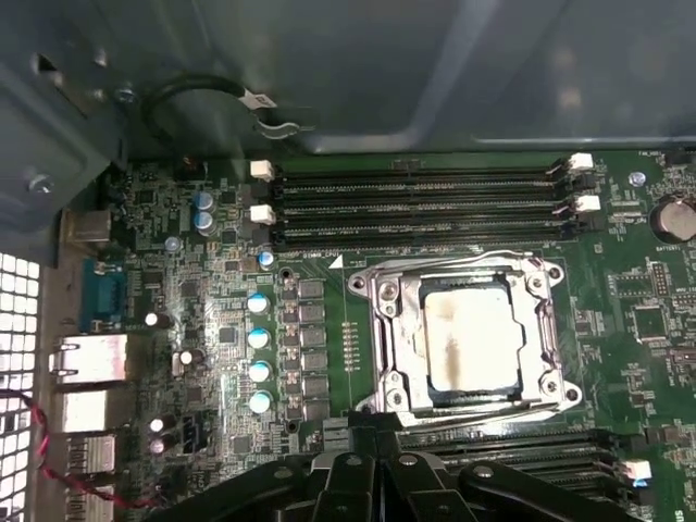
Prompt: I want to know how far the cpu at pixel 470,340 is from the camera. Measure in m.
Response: 0.190 m

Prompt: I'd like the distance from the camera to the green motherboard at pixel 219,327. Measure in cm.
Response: 19.1 cm

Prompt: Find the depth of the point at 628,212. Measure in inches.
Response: 8.5 in

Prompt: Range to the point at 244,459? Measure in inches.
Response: 7.2 in

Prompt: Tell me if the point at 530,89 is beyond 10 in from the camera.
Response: No

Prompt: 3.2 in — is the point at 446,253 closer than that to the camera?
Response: No

